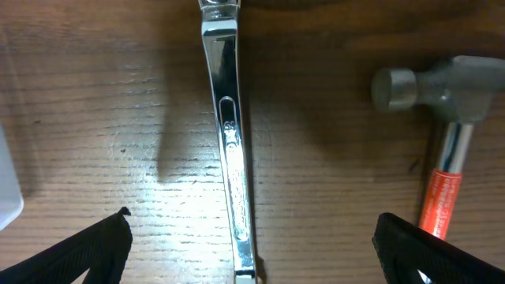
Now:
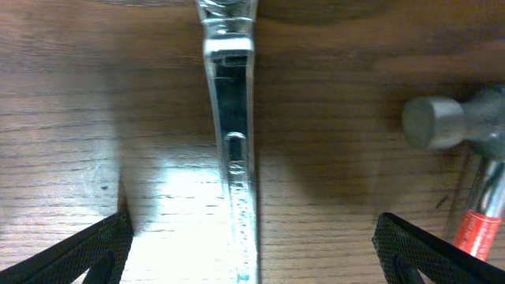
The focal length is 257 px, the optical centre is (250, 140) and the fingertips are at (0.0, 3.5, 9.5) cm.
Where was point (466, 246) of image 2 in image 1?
[434, 202]
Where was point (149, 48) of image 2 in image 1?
[159, 33]
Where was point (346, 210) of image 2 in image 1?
[329, 172]
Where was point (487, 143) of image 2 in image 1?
[441, 105]
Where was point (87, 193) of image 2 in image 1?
[109, 156]
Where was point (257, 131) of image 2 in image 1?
[248, 101]
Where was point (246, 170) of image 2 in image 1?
[238, 132]
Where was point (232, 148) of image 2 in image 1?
[225, 112]
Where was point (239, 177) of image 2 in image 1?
[232, 137]
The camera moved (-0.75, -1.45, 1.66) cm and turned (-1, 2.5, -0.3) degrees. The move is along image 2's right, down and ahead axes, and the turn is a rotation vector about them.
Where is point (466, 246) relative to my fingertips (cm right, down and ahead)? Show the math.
In image 1: (434, 202)
Lens distortion: small
Corrected for the turn = (434, 202) rotated by (1, -2.5, 0.3) degrees = (417, 196)
Parallax in y = 196 − 246 = -50 px
Pixels from centre = 196 − 140 = 56 px
Depth = (focal length × move down − pixels from centre × move ahead) / parallax = (257 × (-1.45) − 56 × 1.66) / (-50) = (-372.65 − 92.96) / (-50) = -465.61 / (-50) = 9.3 cm
Right of the camera ≈ 8.0 cm
Down from the camera ≈ 3.9 cm
Offset = (right, down, depth) − fingertips = (8.0, 3.9, 9.3) − (0.0, 3.5, 9.5) = (8.0, 0.4, -0.2) cm
Between the fingers? no
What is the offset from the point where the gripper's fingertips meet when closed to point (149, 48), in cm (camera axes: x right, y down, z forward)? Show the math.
In image 1: (159, 33)
Lens distortion: small
Corrected for the turn = (159, 33) rotated by (1, -2.5, 0.3) degrees = (146, 25)
Parallax in y = 25 − 48 = -23 px
Pixels from centre = 25 − 140 = -115 px
Depth = (focal length × move down − pixels from centre × move ahead) / parallax = (257 × (-1.45) − (-115) × 1.66) / (-23) = (-372.65 − (-190.9)) / (-23) = -181.75 / (-23) = 7.9 cm
Right of the camera = (x − centre x) × depth / focal length = (149 − 250) × 7.9 / 257 = -3.1 cm
Down from the camera = (y − centre y) × depth / focal length = (48 − 140) × 7.9 / 257 = -2.8 cm
Offset = (right, down, depth) − fingertips = (-3.1, -2.8, 7.9) − (0.0, 3.5, 9.5) = (-3.1, -6.3, -1.6) cm
Between the fingers? no
